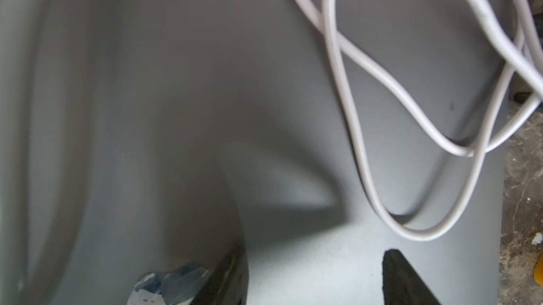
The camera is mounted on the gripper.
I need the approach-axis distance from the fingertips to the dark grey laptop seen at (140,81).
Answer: 1.5 cm.
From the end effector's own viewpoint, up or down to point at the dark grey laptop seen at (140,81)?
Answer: Up.
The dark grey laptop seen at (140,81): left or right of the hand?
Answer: Left.
